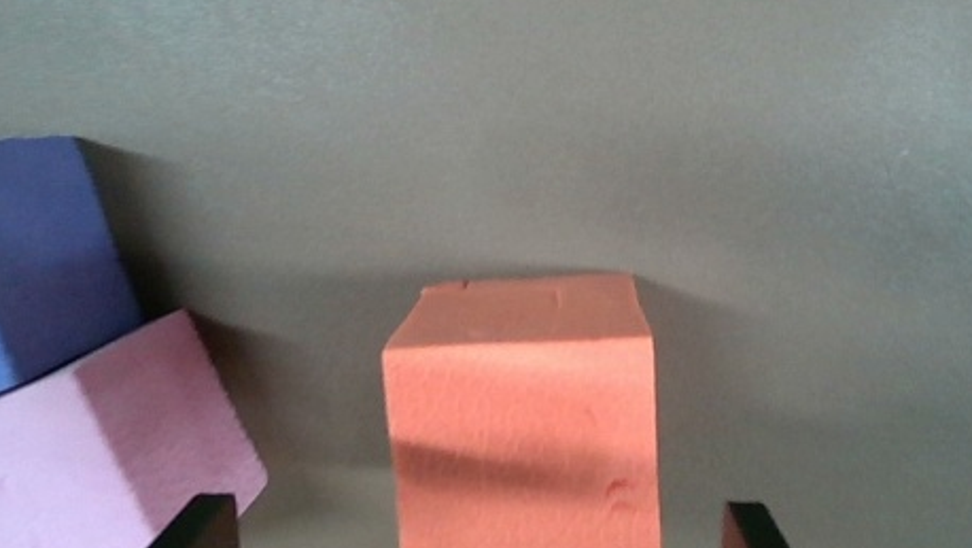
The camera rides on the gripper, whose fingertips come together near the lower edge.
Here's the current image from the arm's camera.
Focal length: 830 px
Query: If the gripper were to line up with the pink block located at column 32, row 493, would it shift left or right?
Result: left
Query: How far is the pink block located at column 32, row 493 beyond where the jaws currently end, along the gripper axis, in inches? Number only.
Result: 1.1
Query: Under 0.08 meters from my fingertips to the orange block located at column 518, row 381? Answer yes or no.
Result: yes
